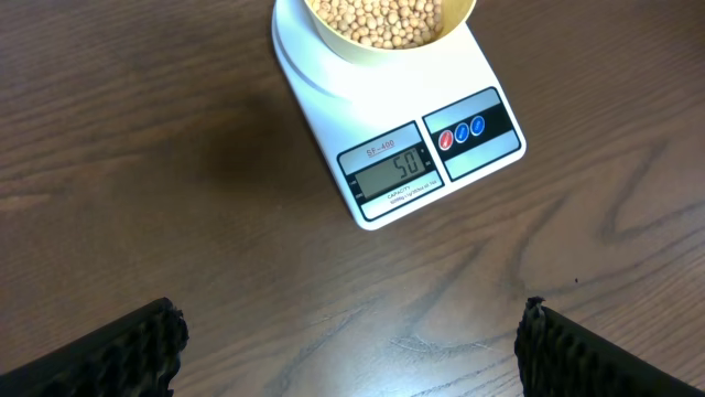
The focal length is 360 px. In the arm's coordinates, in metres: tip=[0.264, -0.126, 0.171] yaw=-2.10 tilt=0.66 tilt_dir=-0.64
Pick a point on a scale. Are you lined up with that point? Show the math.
Scale: at (414, 126)
Spot straight below the gripper: (334, 291)
Error right in the image ≈ 0.058 m
Error up in the image ≈ 0.123 m
Image right, in the arm's axes = (cos(yaw), sin(yaw)) = (cos(-2.10), sin(-2.10)) = (-0.505, -0.863)
Image up, in the arm's axes = (-sin(yaw), cos(yaw)) = (0.863, -0.505)
Move = error right * image right + error up * image up = 0.058 * (-0.505, -0.863) + 0.123 * (0.863, -0.505) = (0.077, -0.112) m
New position = tip + move = (0.264, -0.126) + (0.077, -0.112) = (0.341, -0.238) m
Length of the move = sqrt(0.077^2 + (-0.112)^2) = 0.136 m
Lined up (within 0.02 m)? 0.136 >= 0.02, so no
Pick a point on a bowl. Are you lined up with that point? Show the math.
Bowl: at (360, 54)
Spot straight below the gripper: (334, 291)
Error right in the image ≈ 0.011 m
Error up in the image ≈ 0.149 m
Image right, in the arm's axes = (cos(yaw), sin(yaw)) = (cos(-2.10), sin(-2.10)) = (-0.505, -0.863)
Image up, in the arm's axes = (-sin(yaw), cos(yaw)) = (0.863, -0.505)
Move = error right * image right + error up * image up = 0.011 * (-0.505, -0.863) + 0.149 * (0.863, -0.505) = (0.123, -0.085) m
New position = tip + move = (0.264, -0.126) + (0.123, -0.085) = (0.387, -0.211) m
Length of the move = sqrt(0.123^2 + (-0.085)^2) = 0.150 m
Lined up (within 0.02 m)? 0.150 >= 0.02, so no
